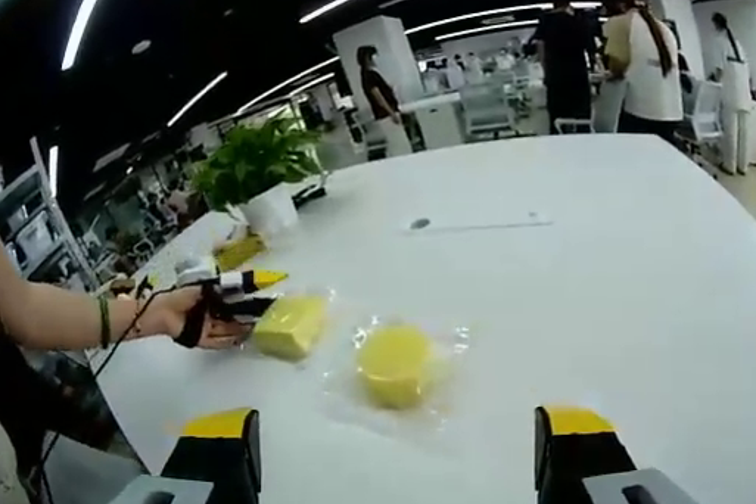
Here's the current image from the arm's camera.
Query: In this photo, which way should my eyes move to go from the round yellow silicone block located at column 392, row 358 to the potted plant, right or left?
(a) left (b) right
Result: a
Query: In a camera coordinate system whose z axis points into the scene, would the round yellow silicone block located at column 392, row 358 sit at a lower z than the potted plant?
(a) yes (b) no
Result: a
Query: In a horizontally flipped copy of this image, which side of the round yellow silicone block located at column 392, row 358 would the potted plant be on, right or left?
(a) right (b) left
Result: a
